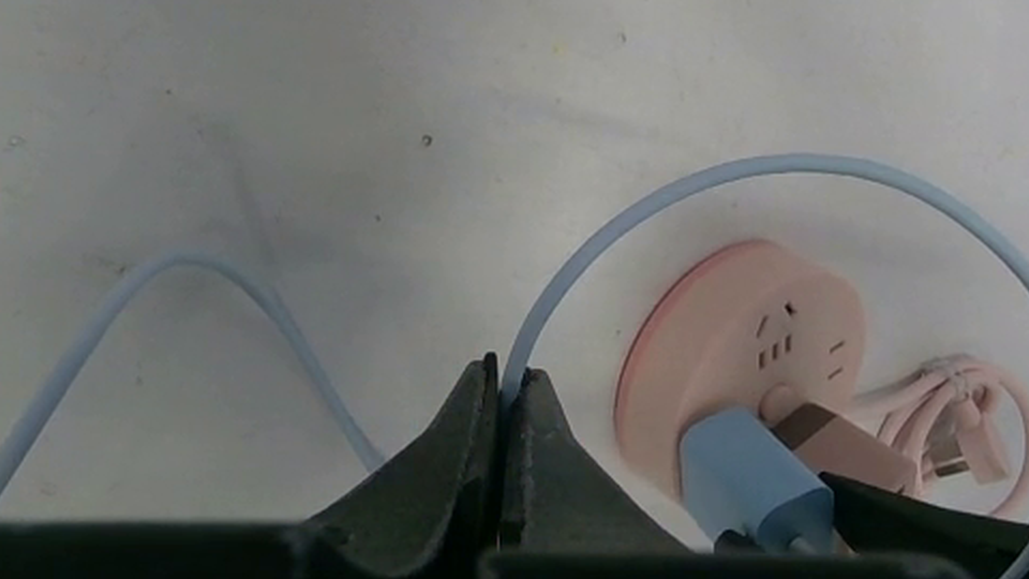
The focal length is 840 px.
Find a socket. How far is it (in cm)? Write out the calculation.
Pixel: (757, 331)
Endpoints: (615, 418), (854, 291)
Size in the image = √((854 − 615)² + (418 − 291)²) = 271 px
Actual size ≈ 9.7 cm
Depth = focal length × actual size / size in the image = 840 × 9.7 / 271 = 30.1 cm
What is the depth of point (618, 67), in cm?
23.4
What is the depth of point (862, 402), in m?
0.395
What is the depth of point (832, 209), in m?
0.320
